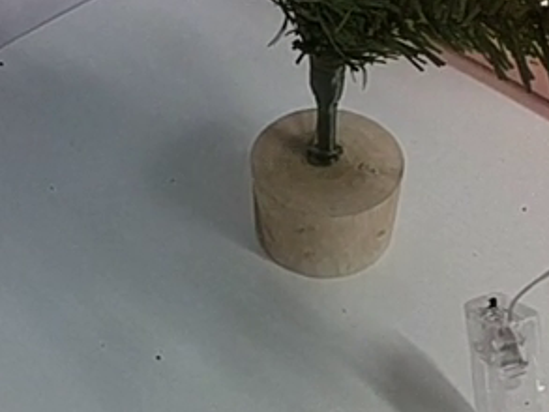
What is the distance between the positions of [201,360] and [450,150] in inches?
7.76

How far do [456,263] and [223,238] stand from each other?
0.12 metres

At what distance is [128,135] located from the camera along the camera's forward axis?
1.294ft

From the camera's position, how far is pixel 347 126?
321mm

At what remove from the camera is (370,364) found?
28.6 centimetres

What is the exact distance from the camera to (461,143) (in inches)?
15.09

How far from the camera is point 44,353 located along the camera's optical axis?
0.29m

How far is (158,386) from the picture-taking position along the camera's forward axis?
0.914 ft

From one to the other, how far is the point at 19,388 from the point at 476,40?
246 millimetres

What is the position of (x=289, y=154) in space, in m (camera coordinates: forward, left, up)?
(0.309, -0.007, 0.025)

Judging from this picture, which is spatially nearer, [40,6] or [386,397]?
[386,397]

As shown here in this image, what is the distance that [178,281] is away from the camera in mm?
319

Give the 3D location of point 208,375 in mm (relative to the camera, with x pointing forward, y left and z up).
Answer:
(283, 29, -77)

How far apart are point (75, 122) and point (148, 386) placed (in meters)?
0.20

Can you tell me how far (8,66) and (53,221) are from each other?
0.18 meters

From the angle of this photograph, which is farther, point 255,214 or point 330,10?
point 255,214

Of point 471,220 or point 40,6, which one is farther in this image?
point 40,6

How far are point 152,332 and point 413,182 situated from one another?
169 millimetres

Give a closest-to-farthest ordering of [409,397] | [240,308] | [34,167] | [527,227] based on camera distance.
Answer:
[409,397] < [240,308] < [527,227] < [34,167]

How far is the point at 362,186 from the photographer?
0.30 metres

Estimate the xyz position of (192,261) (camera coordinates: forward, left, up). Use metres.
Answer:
(0.327, 0.043, -0.029)

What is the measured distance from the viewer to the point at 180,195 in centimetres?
35.9

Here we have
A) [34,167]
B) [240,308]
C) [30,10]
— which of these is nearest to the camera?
[240,308]
